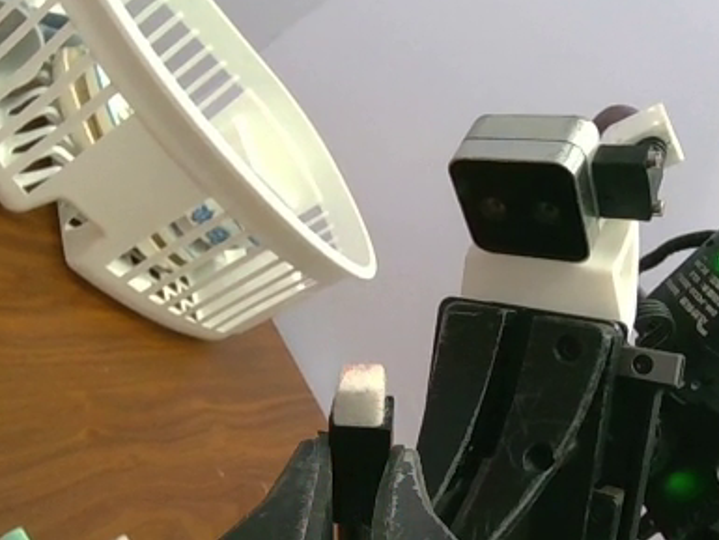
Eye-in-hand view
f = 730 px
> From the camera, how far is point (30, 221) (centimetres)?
54.3 cm
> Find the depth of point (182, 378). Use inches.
23.5 in
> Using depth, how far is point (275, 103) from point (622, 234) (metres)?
0.656 m
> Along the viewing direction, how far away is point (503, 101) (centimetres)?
87.8 cm
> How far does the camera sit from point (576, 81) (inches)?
33.4 in
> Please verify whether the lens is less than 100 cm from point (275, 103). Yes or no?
yes
